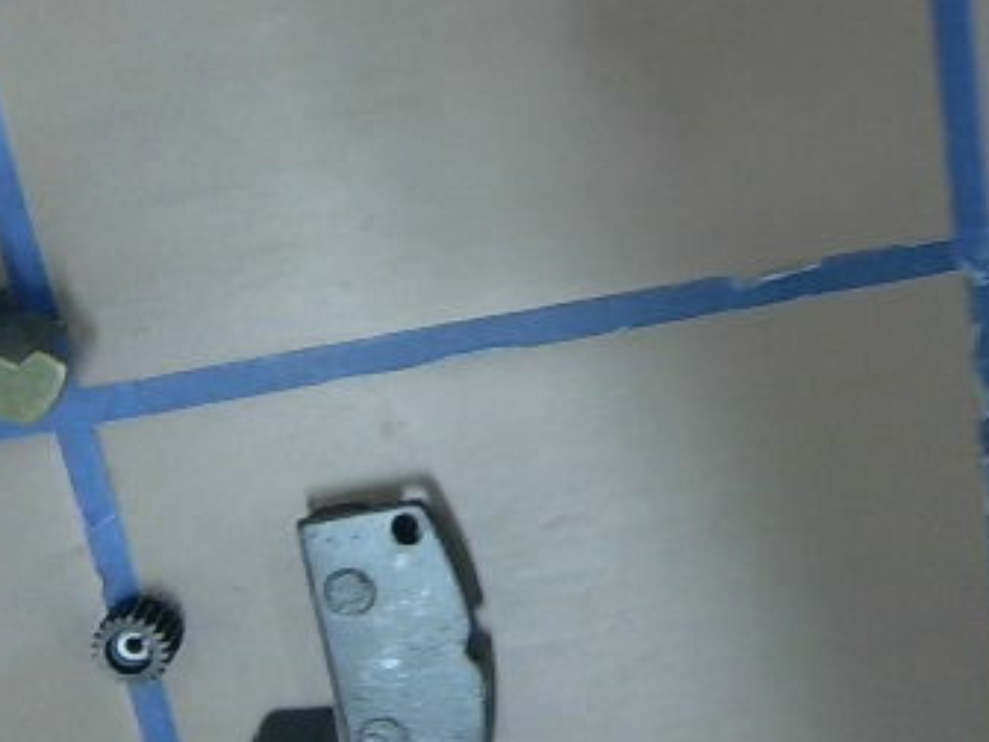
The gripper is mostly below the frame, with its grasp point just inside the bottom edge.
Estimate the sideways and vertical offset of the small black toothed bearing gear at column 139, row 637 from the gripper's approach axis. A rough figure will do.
0.15 meters left and 0.07 meters down.
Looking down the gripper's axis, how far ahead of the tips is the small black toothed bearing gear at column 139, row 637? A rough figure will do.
About 0.20 meters.
